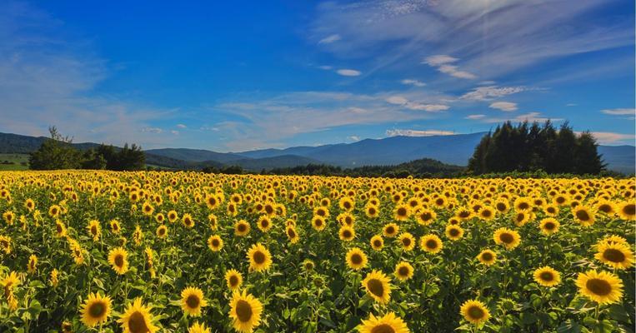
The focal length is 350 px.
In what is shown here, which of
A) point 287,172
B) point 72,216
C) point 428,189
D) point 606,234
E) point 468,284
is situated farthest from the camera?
point 287,172

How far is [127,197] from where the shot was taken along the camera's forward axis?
34.8 ft

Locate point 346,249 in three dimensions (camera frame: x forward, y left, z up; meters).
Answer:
(5.89, -0.48, -1.40)

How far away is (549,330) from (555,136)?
8961 centimetres

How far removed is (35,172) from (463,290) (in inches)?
1224

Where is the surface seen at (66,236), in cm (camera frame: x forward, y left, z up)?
(576, 414, -115)

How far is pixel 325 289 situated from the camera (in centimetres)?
416

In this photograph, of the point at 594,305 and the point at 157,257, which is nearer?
the point at 594,305

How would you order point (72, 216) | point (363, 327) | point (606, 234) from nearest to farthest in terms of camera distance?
point (363, 327) < point (606, 234) < point (72, 216)

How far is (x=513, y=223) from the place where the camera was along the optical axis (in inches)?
262

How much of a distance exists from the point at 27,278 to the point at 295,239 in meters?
3.85

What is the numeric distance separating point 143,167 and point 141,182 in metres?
70.5

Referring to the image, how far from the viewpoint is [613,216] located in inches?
252

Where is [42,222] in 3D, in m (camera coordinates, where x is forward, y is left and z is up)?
(6.84, 5.38, -1.10)

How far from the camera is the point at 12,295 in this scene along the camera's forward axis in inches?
135

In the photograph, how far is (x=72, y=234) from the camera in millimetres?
6496

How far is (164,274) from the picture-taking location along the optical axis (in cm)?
504

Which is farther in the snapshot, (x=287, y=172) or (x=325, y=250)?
(x=287, y=172)

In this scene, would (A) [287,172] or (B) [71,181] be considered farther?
(A) [287,172]

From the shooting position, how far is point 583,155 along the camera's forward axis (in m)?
71.4

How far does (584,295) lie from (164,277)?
492cm

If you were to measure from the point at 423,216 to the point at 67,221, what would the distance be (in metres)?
7.59

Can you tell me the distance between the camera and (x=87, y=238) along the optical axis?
19.4 ft
